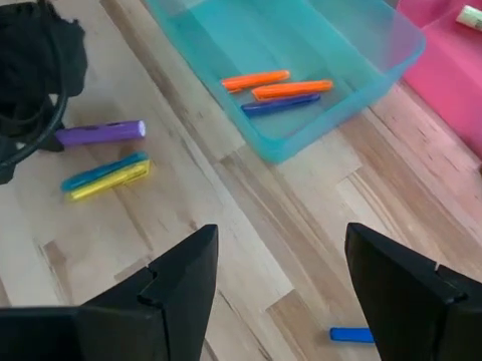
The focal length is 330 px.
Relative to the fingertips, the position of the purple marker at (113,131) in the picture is higher.
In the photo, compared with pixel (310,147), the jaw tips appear lower.
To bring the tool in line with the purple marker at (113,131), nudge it left.
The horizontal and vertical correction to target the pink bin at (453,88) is 18 centimetres right and 3 centimetres up.
